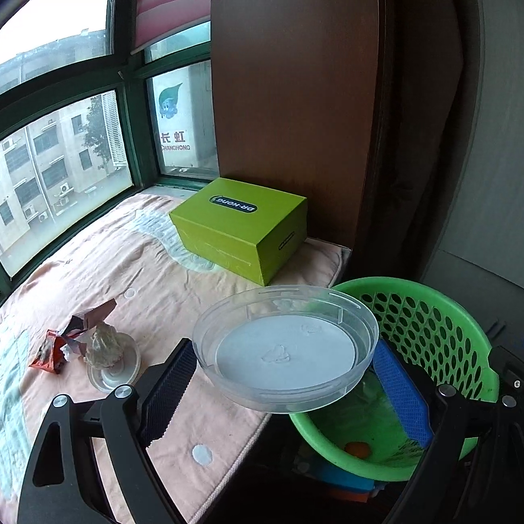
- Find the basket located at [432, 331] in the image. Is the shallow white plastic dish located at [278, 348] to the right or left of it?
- Left
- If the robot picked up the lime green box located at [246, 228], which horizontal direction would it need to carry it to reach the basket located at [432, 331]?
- Right
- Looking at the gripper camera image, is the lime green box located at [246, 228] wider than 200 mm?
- No
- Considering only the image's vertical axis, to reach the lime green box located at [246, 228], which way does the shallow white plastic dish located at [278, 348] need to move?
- Up
